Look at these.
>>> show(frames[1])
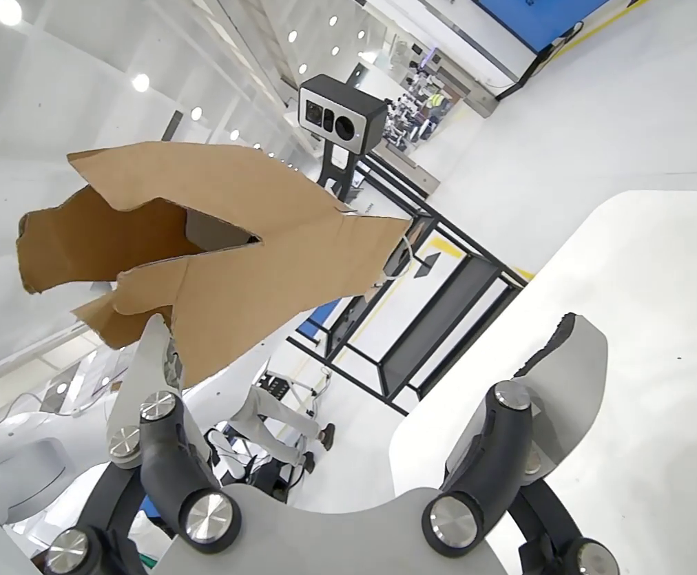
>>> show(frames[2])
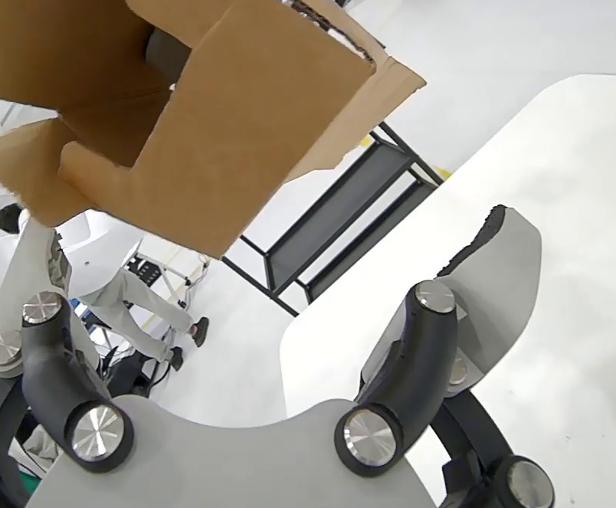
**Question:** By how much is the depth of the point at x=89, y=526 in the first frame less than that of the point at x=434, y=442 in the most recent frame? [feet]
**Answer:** 1.1 ft

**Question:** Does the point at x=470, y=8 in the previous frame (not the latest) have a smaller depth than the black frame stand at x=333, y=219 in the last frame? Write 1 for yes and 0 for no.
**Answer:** 0

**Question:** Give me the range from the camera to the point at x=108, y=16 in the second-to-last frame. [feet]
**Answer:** ~10.1 ft

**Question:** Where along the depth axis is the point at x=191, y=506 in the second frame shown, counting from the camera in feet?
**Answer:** ~0.2 ft

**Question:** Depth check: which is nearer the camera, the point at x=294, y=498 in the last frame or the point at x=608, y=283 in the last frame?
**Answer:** The point at x=294, y=498 in the last frame

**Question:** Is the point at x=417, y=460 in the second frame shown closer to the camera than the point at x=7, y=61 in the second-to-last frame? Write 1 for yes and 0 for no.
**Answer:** 1

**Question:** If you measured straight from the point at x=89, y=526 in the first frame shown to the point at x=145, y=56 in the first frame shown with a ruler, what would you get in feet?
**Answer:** ~16.2 ft

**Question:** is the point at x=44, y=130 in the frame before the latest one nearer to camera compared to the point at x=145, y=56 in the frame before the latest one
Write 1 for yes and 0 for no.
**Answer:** 1

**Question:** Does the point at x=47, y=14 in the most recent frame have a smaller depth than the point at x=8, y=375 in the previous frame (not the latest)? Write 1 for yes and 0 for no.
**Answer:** 1

